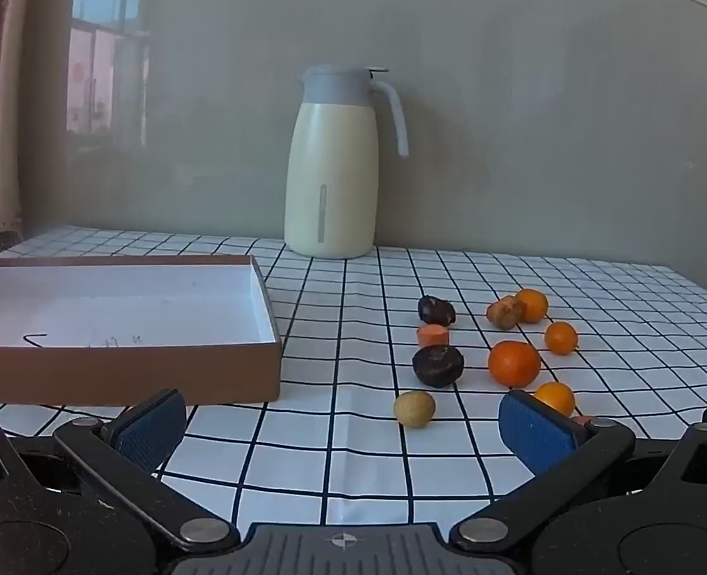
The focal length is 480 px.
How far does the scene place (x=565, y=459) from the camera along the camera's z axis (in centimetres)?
8.0

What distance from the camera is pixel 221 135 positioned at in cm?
72.4

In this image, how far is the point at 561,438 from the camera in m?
0.099

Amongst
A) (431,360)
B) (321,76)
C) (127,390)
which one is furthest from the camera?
(321,76)

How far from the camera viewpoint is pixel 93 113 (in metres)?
0.705

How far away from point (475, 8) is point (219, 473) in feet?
2.430

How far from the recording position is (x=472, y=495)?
0.246 meters

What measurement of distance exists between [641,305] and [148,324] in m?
0.610

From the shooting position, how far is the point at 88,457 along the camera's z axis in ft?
0.246

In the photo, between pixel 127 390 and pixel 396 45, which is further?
pixel 396 45

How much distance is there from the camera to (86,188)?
0.745 meters

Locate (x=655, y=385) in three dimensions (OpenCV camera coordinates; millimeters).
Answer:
(277, 91, 366)

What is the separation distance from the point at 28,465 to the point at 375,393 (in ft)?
0.942

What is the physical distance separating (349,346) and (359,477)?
0.555 feet

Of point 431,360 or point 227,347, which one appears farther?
point 431,360

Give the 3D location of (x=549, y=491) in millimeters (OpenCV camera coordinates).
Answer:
(33, 34, 70)

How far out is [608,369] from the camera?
1.304ft

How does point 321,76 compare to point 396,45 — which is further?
point 396,45

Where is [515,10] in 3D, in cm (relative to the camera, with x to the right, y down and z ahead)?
(26.8, -45.3, 65.5)

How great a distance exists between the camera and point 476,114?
2.337 feet

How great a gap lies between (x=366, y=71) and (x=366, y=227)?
22.3cm

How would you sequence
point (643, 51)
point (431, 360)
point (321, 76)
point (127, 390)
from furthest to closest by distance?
point (643, 51) > point (321, 76) > point (431, 360) > point (127, 390)

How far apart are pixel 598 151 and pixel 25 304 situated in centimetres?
87.0
